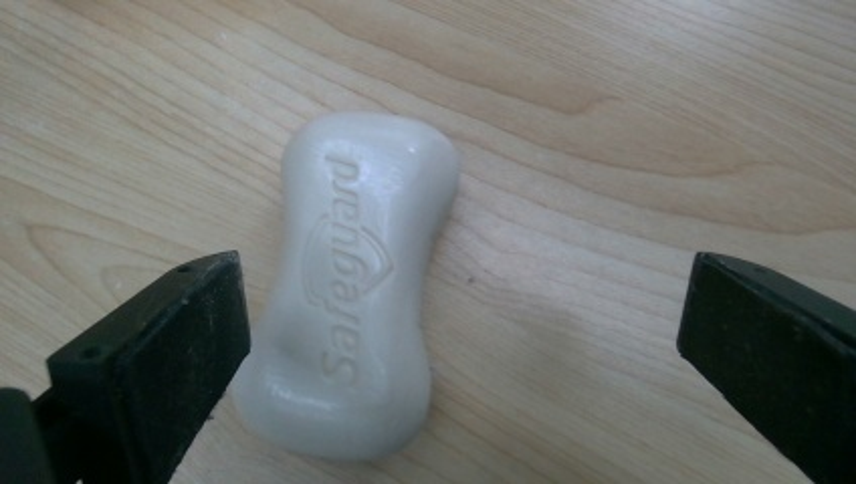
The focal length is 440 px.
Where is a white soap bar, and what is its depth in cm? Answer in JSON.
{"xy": [332, 392], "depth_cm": 10.2}
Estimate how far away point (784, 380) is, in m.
0.067
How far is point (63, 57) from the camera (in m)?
0.157
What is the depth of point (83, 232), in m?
0.142
